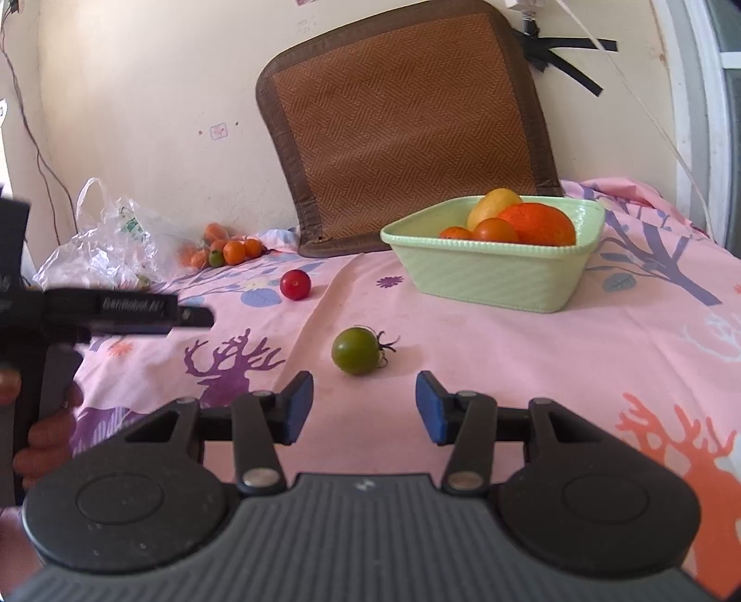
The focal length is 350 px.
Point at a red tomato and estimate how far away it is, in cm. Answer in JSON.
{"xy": [295, 284], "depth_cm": 31.3}
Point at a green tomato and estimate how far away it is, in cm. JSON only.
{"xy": [357, 351], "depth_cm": 19.6}
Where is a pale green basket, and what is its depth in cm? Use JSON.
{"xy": [491, 273], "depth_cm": 22.1}
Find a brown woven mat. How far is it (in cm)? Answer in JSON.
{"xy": [408, 125], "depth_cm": 42.7}
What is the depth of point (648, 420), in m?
0.12
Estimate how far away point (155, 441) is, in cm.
6.9
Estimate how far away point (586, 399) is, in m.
0.14
